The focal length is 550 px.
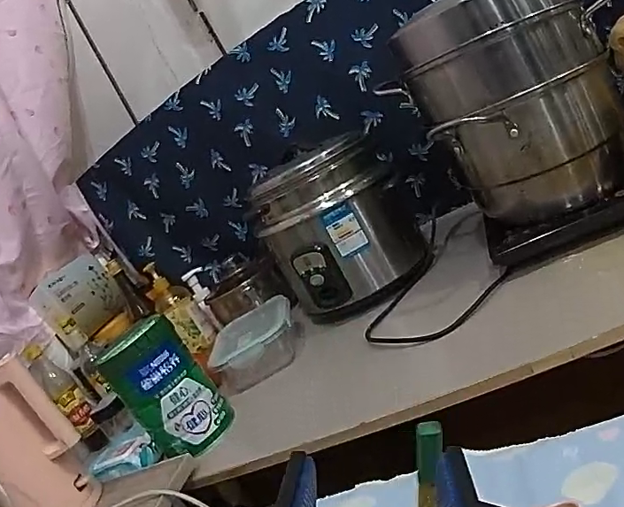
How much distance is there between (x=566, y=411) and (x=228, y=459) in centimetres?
42.8

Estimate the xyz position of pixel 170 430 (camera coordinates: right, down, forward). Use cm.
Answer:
(-19.7, 23.4, 70.4)

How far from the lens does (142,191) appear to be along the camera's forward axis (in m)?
1.224

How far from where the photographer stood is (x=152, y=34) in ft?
3.906

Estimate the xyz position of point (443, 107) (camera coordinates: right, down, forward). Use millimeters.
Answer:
(167, -195, 689)

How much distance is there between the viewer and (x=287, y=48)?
102.3 centimetres

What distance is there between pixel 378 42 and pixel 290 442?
734 millimetres

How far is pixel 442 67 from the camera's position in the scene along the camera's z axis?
653mm

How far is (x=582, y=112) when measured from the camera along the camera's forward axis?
61.4 centimetres

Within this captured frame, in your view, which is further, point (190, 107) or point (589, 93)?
point (190, 107)

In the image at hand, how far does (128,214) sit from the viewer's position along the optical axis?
1.260m

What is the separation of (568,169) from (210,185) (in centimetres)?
77.1

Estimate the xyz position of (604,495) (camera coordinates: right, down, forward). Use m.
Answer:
(0.205, 0.167, 0.319)

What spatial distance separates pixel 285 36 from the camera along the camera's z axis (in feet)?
3.332

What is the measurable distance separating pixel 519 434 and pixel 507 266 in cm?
22.6

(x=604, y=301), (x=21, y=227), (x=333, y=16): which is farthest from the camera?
(x=21, y=227)

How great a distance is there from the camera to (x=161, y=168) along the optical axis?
119.0cm

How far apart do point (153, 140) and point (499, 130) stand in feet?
2.583

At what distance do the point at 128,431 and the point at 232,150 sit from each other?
1.952 feet

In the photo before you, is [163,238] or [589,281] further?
[163,238]

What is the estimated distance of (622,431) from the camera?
14.51 inches

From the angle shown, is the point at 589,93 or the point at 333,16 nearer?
the point at 589,93

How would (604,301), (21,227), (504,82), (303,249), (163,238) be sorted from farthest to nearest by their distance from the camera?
1. (163,238)
2. (21,227)
3. (303,249)
4. (504,82)
5. (604,301)
